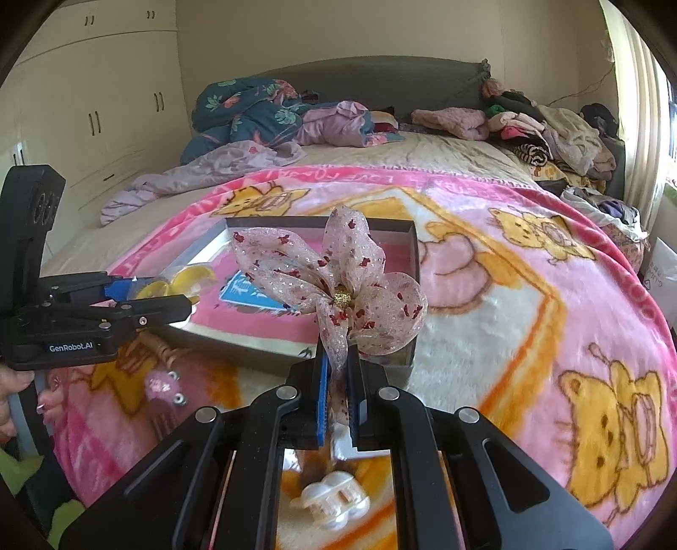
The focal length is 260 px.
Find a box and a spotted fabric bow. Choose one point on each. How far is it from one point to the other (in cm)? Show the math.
Box: at (236, 323), depth ≈ 25.7 cm
Spotted fabric bow: at (370, 308), depth ≈ 12.2 cm
Offset across the image ≈ 12.6 cm
Depth offset = 25.7 − 12.2 = 13.5 cm
Total distance = √(offset across the image² + depth offset²) = √(12.6² + 13.5²) = 18.5 cm
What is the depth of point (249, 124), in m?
1.05
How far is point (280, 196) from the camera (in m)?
0.55
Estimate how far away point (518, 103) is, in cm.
104.4
